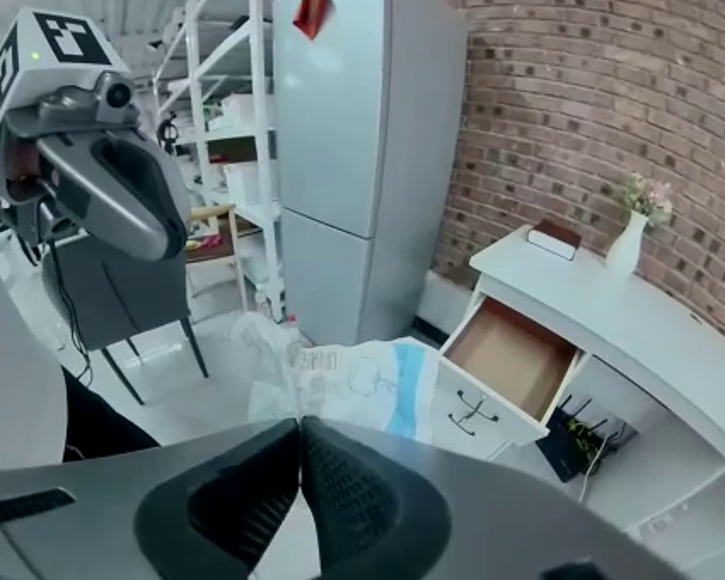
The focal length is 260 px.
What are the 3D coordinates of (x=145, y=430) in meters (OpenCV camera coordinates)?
(-0.942, 0.660, 0.828)

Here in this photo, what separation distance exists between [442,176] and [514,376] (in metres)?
0.864

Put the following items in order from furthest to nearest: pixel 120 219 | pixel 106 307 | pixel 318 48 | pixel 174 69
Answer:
1. pixel 174 69
2. pixel 318 48
3. pixel 106 307
4. pixel 120 219

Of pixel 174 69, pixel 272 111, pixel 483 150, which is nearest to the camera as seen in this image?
pixel 272 111

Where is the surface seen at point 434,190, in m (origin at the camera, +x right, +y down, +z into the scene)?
(0.327, -0.435, 1.130)

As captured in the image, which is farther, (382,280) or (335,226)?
(382,280)

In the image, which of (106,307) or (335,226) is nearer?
(106,307)

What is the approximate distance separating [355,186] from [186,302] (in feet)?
2.472

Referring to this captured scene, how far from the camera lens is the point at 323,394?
12.5 cm

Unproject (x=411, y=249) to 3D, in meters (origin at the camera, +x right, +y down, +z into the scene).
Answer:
(0.229, -0.182, 1.210)

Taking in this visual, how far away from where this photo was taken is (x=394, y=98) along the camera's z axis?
2.328ft

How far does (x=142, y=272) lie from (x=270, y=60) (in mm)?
1151

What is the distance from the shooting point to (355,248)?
957mm

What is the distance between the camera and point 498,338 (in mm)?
805

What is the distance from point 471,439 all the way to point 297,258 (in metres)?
1.094

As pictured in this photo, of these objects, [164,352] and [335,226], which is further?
[164,352]

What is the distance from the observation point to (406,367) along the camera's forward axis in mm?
138

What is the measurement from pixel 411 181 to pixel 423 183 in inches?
3.96

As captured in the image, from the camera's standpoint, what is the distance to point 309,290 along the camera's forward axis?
50.25 inches

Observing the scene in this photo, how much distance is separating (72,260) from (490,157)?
5.335ft

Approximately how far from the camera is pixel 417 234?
1.183 m

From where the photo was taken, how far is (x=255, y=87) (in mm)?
884

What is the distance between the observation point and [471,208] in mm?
1266
